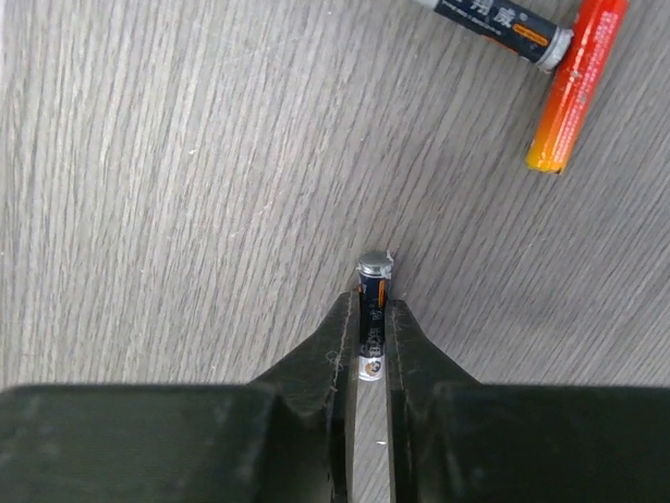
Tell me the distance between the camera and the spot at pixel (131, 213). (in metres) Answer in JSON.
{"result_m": 0.147}

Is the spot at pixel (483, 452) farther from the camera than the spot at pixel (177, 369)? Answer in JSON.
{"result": false}

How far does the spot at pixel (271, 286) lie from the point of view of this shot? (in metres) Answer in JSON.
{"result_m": 0.153}

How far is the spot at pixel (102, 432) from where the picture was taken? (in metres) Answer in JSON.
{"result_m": 0.034}

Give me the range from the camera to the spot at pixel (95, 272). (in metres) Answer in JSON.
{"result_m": 0.157}

